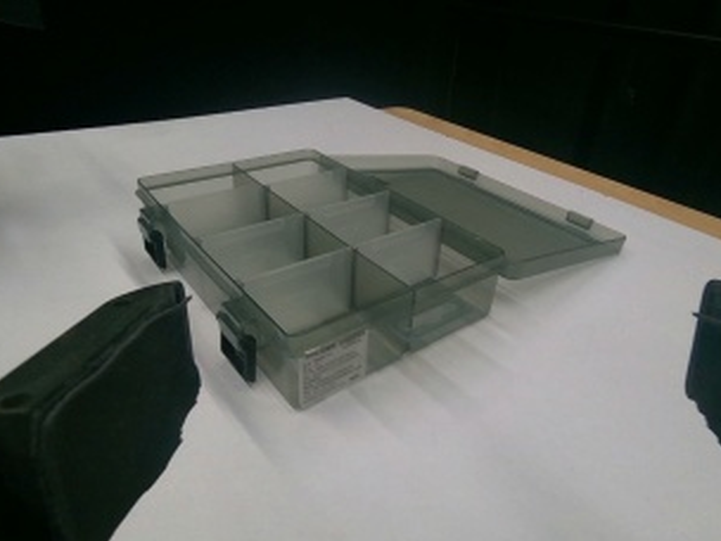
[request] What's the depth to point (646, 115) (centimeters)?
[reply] Maybe 146.2cm.
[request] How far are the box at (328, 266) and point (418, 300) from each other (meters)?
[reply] Straight line: 0.051m.
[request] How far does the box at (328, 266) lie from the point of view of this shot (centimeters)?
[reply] Somewhere near 26.0cm.
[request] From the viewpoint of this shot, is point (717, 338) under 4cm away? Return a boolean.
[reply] False
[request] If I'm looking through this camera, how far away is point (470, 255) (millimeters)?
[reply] It's roughly 288mm from the lens.
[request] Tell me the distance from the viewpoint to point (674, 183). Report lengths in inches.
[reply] 61.0in or so.
